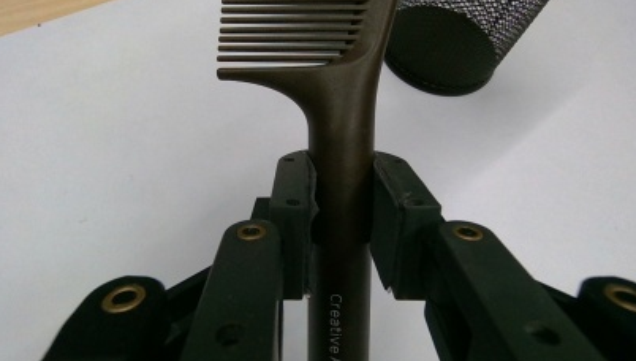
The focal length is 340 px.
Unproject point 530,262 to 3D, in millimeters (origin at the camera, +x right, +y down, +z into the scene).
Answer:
(112, 43, 180)

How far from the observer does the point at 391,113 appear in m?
0.216

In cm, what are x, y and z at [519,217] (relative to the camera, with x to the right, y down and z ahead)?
(11.3, 2.1, 19.1)

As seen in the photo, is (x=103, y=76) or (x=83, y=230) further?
(x=103, y=76)

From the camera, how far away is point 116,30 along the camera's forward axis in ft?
0.733

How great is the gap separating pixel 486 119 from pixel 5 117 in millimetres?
282

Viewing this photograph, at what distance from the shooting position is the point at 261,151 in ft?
0.634

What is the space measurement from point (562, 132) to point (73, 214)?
289mm

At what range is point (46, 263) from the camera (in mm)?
154

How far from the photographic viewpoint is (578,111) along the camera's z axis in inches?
9.16

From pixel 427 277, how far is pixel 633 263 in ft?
0.601

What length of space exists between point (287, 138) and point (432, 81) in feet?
0.335

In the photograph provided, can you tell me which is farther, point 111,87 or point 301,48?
point 111,87

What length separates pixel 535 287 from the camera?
0.188 feet

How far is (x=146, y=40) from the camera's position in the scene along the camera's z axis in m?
0.222

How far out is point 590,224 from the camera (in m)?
0.194

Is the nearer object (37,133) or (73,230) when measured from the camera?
(73,230)
